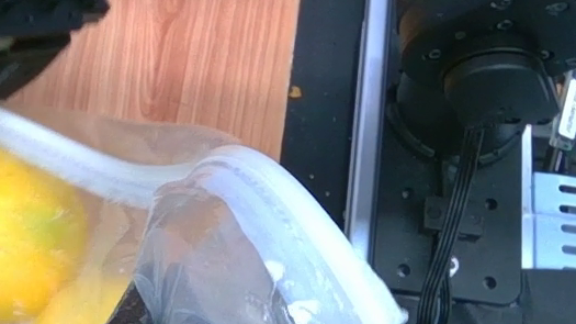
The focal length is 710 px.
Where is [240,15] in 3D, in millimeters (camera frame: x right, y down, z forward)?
(-29, -84, 417)

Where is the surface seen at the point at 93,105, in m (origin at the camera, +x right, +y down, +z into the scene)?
(-0.108, -0.031, 0.385)

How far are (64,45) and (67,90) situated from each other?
0.485ft

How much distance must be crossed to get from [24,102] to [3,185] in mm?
155

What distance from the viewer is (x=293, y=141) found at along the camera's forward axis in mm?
393

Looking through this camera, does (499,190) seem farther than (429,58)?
Yes

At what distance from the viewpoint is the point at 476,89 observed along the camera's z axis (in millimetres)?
276

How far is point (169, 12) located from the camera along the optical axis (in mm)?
414

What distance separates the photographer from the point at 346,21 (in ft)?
1.401

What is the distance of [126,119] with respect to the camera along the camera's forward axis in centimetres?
38.0

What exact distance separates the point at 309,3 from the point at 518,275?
7.42 inches

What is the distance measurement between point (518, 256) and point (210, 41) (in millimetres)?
197

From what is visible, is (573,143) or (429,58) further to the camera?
(573,143)

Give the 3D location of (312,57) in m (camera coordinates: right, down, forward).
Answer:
(0.012, -0.058, 0.415)

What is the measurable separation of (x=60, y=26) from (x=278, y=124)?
0.576ft

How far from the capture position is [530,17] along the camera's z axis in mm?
258

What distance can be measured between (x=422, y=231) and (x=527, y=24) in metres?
0.128

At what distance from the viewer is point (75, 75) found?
1.284 ft

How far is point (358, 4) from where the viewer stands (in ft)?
1.421

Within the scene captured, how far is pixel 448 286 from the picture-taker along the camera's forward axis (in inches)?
13.69
